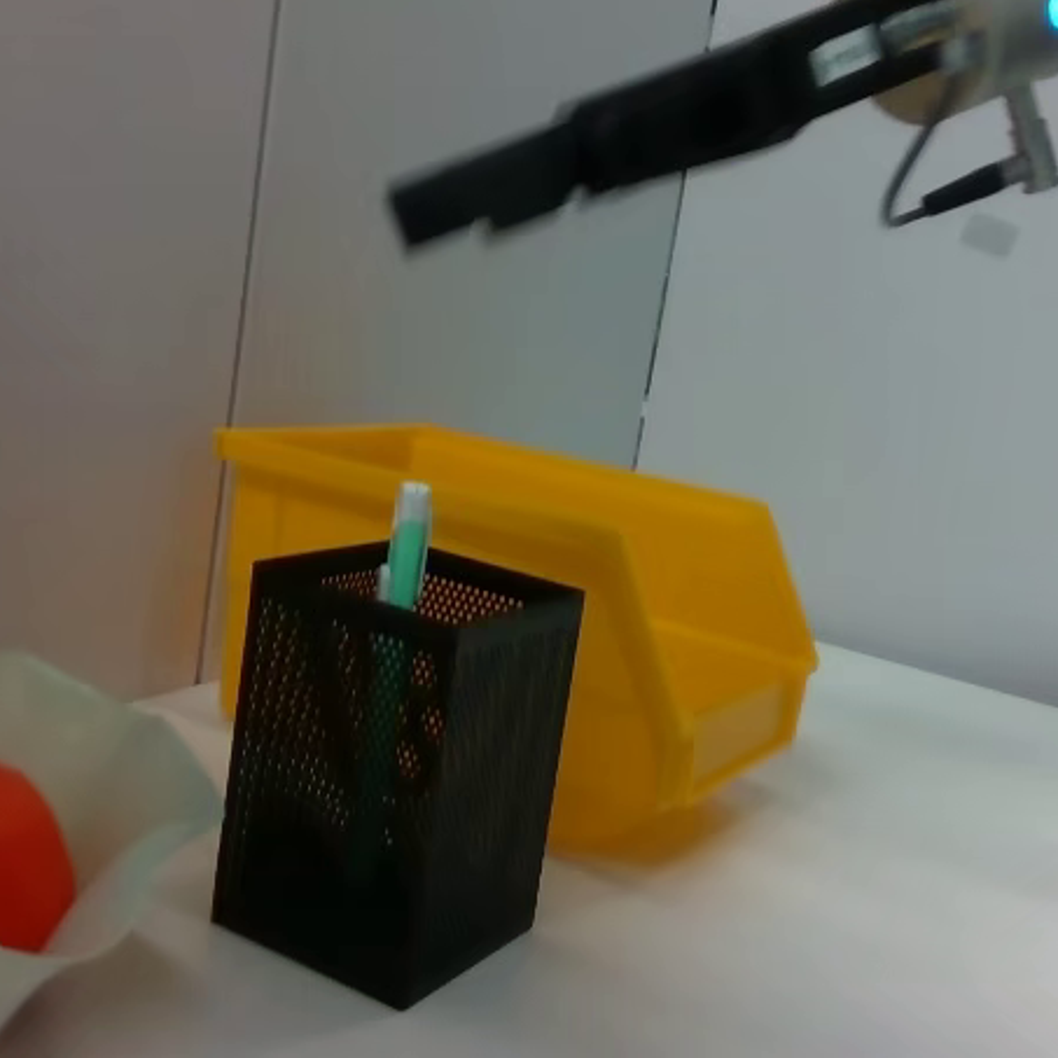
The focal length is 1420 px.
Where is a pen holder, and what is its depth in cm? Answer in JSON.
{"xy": [395, 732], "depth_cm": 38.2}
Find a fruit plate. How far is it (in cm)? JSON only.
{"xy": [131, 799], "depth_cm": 40.3}
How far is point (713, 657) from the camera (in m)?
0.594
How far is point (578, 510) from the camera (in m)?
0.625
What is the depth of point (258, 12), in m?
0.576
